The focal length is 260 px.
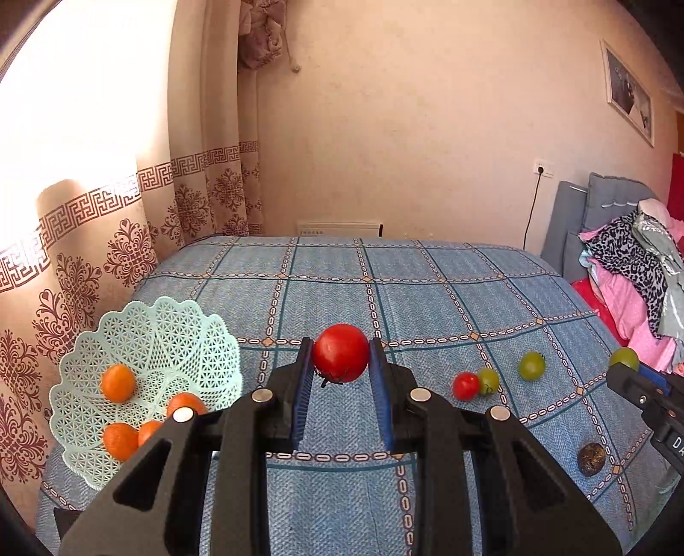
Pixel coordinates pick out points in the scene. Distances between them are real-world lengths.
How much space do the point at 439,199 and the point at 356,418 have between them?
122.8cm

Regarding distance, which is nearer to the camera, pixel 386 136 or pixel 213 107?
pixel 213 107

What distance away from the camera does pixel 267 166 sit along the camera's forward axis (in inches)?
43.48

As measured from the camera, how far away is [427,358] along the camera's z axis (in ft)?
0.912

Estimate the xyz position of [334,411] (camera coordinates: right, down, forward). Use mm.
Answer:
(-4, 119, 221)

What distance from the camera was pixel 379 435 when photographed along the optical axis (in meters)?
0.202

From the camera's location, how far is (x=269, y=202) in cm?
120.5

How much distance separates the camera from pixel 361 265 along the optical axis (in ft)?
1.435

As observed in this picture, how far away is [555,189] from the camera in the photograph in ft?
3.703

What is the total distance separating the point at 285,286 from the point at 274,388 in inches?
11.37

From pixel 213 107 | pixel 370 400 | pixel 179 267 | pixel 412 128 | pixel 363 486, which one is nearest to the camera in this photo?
pixel 363 486

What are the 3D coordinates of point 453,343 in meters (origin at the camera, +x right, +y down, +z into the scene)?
(0.140, 0.076, 0.295)

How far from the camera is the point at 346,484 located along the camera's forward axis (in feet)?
0.534

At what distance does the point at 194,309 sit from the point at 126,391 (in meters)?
0.120

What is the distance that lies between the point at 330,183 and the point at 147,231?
3.005ft

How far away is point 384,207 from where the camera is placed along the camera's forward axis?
1.235 metres

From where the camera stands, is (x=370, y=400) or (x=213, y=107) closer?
(x=370, y=400)
